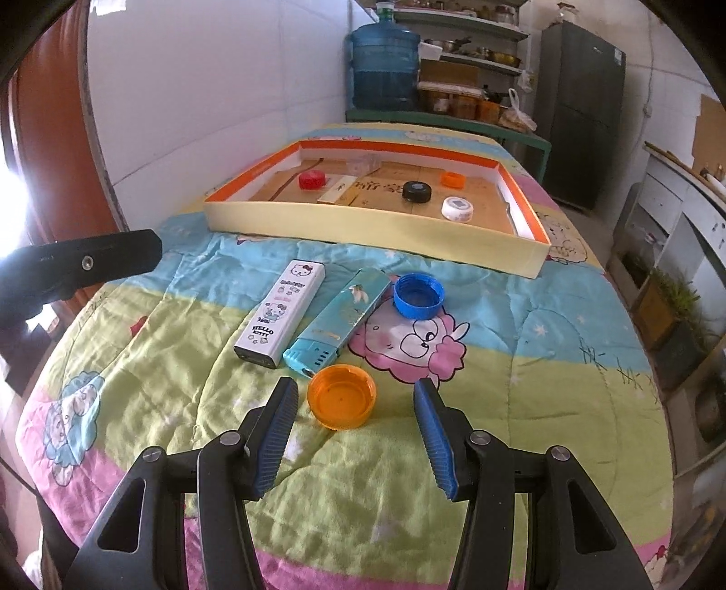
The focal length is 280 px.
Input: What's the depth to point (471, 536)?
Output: 4.1 cm or so.
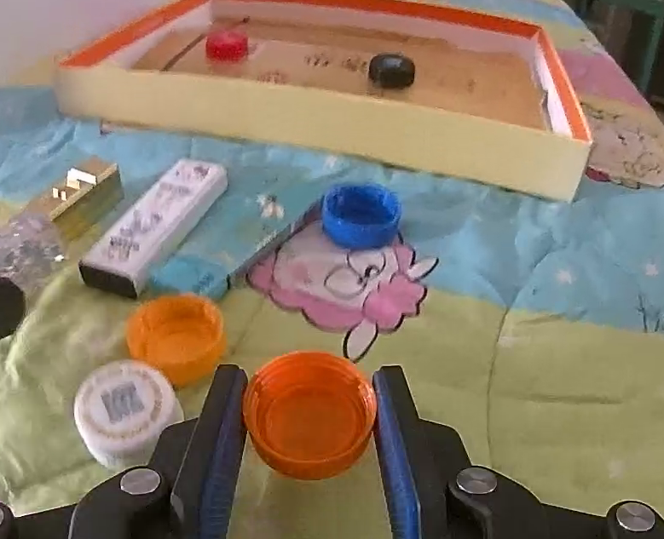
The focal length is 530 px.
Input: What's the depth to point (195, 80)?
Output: 24.5 cm or so.
